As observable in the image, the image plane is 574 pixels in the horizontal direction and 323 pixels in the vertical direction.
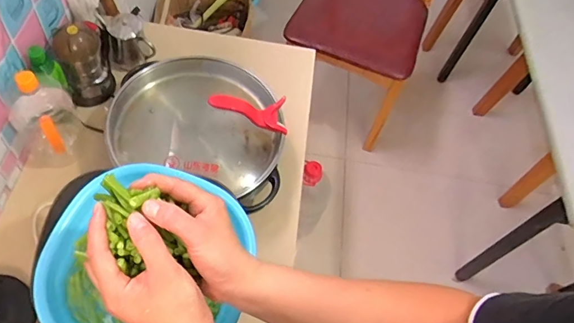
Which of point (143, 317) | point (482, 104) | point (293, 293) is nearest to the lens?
point (143, 317)

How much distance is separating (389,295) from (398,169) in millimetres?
1654

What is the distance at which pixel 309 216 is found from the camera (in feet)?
5.421

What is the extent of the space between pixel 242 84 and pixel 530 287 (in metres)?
1.557

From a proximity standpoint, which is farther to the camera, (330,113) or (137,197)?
(330,113)

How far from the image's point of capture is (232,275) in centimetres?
38.0

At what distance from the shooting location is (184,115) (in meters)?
0.995

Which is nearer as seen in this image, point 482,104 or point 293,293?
point 293,293

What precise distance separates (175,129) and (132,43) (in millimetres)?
280

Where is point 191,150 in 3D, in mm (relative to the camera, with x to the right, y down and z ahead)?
(-219, -24, 985)

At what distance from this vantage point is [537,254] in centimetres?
188.9

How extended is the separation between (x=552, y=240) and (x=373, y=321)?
1.687 metres

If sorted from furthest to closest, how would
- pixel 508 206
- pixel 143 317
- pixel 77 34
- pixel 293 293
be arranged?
pixel 508 206 > pixel 77 34 > pixel 293 293 > pixel 143 317

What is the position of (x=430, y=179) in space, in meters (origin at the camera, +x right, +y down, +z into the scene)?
(0.596, 0.073, 2.001)

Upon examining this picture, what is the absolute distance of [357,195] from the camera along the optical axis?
2.029 metres

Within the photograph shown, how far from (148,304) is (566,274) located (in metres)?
1.956

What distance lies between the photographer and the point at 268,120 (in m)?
0.899

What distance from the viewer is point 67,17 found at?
3.333 ft

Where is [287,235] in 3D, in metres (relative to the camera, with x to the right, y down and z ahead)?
(-0.003, 0.151, 0.919)

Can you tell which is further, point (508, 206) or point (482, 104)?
point (482, 104)

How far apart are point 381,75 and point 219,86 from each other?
2.410 feet

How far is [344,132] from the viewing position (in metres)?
2.126

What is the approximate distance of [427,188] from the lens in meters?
2.021
